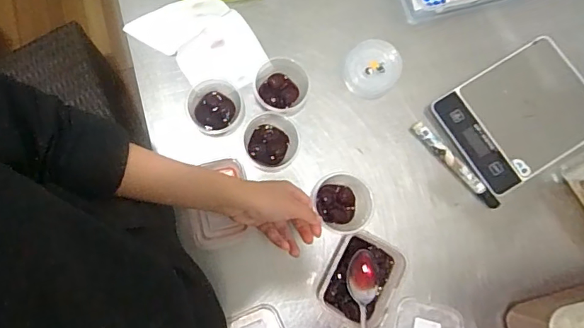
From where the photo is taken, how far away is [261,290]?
653 millimetres

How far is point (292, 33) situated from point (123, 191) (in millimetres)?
366

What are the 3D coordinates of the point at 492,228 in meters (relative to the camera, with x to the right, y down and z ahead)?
(0.252, 0.079, 0.695)

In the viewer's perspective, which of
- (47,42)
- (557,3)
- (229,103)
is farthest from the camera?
(47,42)

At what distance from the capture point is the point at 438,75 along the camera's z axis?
713 millimetres

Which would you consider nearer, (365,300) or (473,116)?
(365,300)

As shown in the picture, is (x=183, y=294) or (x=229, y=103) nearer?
(x=183, y=294)

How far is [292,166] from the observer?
673 millimetres

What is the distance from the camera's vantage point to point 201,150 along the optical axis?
679mm

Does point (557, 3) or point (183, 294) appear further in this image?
point (557, 3)

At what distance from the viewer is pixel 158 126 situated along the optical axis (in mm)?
665

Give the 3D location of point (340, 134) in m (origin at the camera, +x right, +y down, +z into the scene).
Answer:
(0.062, -0.043, 0.696)

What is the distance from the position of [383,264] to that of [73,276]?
386 mm

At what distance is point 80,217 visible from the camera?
0.44 metres

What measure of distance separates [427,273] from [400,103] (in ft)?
0.74

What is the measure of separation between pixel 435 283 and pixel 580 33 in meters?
0.40

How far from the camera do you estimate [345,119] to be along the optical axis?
0.70 meters

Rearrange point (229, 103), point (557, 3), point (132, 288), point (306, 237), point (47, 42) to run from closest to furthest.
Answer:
point (132, 288), point (306, 237), point (229, 103), point (557, 3), point (47, 42)

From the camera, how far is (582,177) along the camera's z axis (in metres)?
0.69

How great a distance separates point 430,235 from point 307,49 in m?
0.30

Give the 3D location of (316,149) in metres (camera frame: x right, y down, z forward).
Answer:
(0.028, -0.022, 0.686)

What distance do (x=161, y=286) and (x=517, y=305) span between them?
0.47 m

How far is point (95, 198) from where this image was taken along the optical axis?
45.6 centimetres
